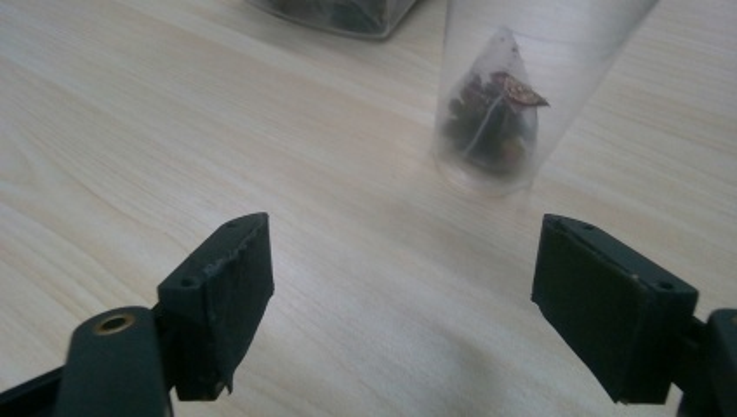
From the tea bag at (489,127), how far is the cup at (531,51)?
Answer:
The Euclidean distance from the tea bag at (489,127) to the cup at (531,51) measures 1.4in.
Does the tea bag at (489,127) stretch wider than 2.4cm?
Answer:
Yes.
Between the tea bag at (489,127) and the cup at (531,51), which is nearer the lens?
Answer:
From the camera's viewpoint, the closer of the cup at (531,51) and the tea bag at (489,127) is the cup.
